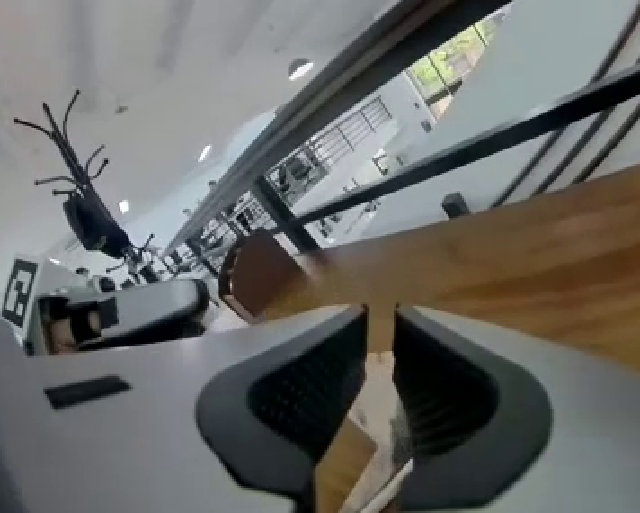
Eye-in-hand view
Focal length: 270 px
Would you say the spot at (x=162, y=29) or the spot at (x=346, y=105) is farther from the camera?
The spot at (x=162, y=29)
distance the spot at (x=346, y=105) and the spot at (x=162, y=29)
Around 492.3 cm
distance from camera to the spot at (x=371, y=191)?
Around 53.7 cm
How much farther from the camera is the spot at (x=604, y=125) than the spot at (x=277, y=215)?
Around 15.9 cm
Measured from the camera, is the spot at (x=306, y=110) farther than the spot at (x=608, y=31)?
No
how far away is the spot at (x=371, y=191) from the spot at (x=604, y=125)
Around 189.6 cm
